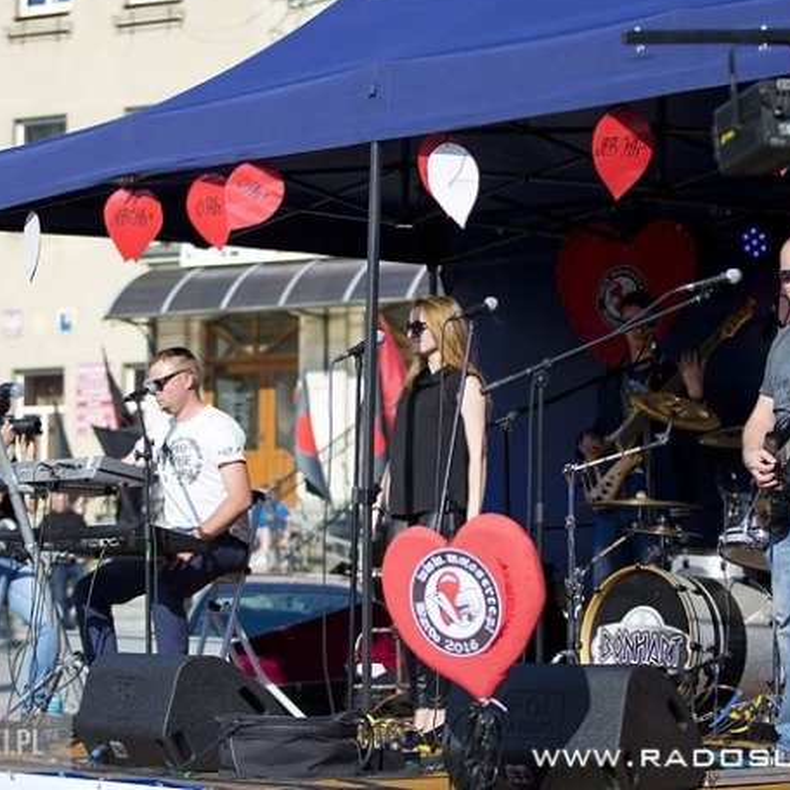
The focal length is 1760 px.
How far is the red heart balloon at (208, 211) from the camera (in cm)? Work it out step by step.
Opposite edges: (207, 174), (216, 249)
Actual span across the view ≈ 34.4 cm
Span in pixels = sqrt((216 - 207)^2 + (249 - 174)^2) = 76 px
Depth = focal length * actual span / span in pixels = 1760 * 34.4 / 76 = 796.6 cm
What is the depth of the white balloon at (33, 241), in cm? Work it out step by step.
Opposite edges: (32, 210), (32, 281)
Actual span across the view ≈ 35.1 cm
Span in pixels = 281 - 210 = 71 px
Depth = focal length * actual span / span in pixels = 1760 * 35.1 / 71 = 870.1 cm
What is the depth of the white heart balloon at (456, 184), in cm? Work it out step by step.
Opposite edges: (456, 143), (456, 224)
Actual span across the view ≈ 32.9 cm
Span in pixels = 224 - 143 = 81 px
Depth = focal length * actual span / span in pixels = 1760 * 32.9 / 81 = 714.9 cm
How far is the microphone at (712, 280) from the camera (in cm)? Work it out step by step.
Opposite edges: (672, 292), (740, 269)
Actual span across the view ≈ 26.5 cm
Span in pixels = sqrt((740 - 672)^2 + (292 - 269)^2) = 72 px
Depth = focal length * actual span / span in pixels = 1760 * 26.5 / 72 = 647.8 cm
